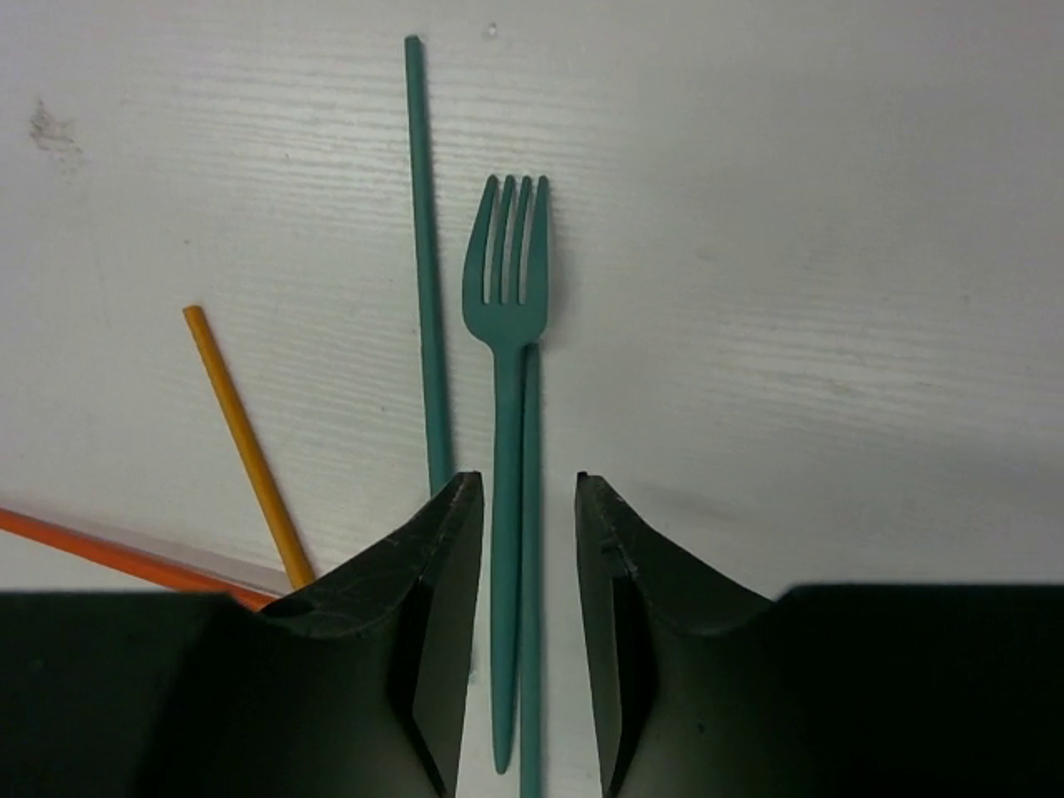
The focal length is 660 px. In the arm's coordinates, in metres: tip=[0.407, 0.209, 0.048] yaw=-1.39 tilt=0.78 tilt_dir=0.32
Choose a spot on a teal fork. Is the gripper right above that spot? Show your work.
Teal fork: at (504, 300)
Where the gripper would land: (547, 457)
Gap right in the image ~ -0.010 m
Gap up in the image ~ 0.045 m
Image right, in the arm's axes = (cos(yaw), sin(yaw)) = (cos(-1.39), sin(-1.39)) = (0.180, -0.984)
Image up, in the arm's axes = (-sin(yaw), cos(yaw)) = (0.984, 0.180)
Move = gap right * image right + gap up * image up = -0.010 * (0.180, -0.984) + 0.045 * (0.984, 0.180) = (0.042, 0.018) m
Target = tip + move = (0.407, 0.209) + (0.042, 0.018) = (0.449, 0.227) m
Length of the move = sqrt(0.042**2 + 0.018**2) = 0.046 m
Lined up (within 0.02 m)? 0.046 >= 0.02, so no
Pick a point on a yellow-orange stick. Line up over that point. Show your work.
Yellow-orange stick: at (241, 441)
Where the gripper would land: (547, 457)
Gap right in the image ~ -0.093 m
Gap up in the image ~ 0.004 m
Image right, in the arm's axes = (cos(yaw), sin(yaw)) = (cos(-1.39), sin(-1.39)) = (0.180, -0.984)
Image up, in the arm's axes = (-sin(yaw), cos(yaw)) = (0.984, 0.180)
Move = gap right * image right + gap up * image up = -0.093 * (0.180, -0.984) + 0.004 * (0.984, 0.180) = (-0.013, 0.092) m
Target = tip + move = (0.407, 0.209) + (-0.013, 0.092) = (0.394, 0.301) m
Length of the move = sqrt((-0.013)**2 + 0.092**2) = 0.093 m
Lined up before moving (within 0.02 m)? 0.093 >= 0.02, so no
